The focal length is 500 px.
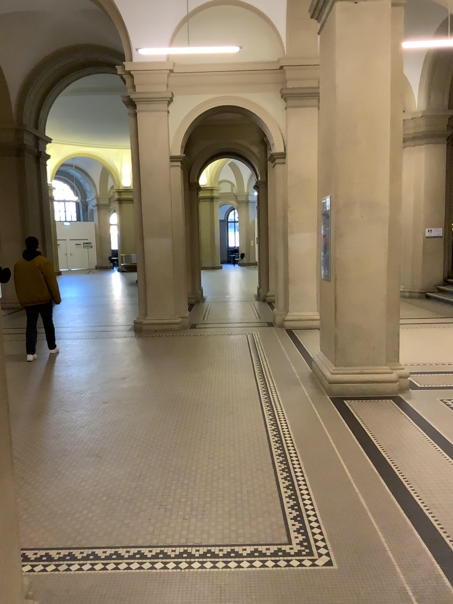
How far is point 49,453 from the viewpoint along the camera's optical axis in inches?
155

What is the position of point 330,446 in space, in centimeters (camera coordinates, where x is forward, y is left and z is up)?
(390, -82, -117)

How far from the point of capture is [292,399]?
16.3 ft

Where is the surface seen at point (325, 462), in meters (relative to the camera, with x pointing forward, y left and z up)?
(3.63, -0.72, -1.21)

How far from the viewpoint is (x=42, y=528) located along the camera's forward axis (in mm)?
2865

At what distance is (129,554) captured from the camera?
2613mm

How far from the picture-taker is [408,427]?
424 centimetres

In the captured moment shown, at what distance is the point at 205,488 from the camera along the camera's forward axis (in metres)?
3.29

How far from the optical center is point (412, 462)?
3.58 m

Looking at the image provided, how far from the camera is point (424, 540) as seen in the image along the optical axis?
8.79 feet

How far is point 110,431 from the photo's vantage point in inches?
169

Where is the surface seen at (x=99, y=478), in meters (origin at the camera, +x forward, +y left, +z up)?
(3.46, 0.87, -1.27)

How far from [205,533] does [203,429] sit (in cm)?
151

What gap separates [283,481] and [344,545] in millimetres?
757
